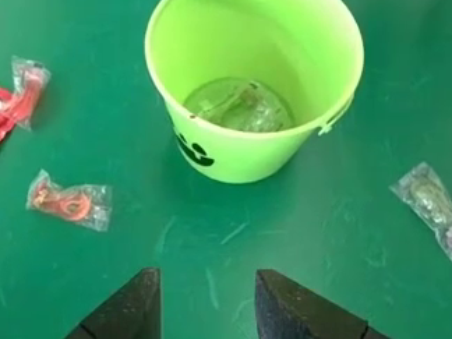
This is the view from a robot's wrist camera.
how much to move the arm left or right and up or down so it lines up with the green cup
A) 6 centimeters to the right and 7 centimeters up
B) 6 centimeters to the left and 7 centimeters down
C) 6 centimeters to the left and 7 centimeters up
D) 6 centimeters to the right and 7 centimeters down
A
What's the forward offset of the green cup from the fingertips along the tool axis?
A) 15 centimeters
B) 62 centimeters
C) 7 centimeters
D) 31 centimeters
D
